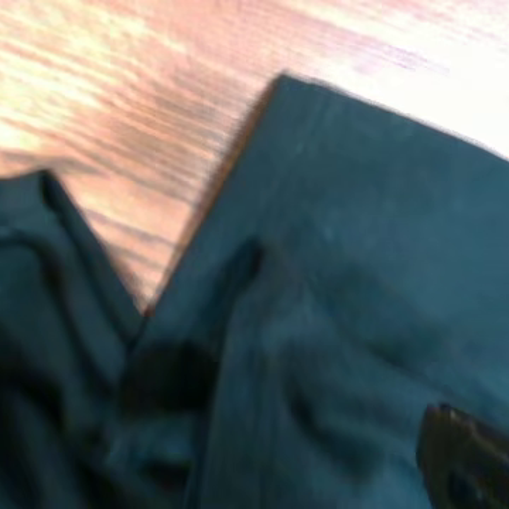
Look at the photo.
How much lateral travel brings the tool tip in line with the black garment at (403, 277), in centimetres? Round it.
Looks like 8 centimetres right.
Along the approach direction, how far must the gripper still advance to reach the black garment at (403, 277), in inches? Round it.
About 3 inches, forward only.
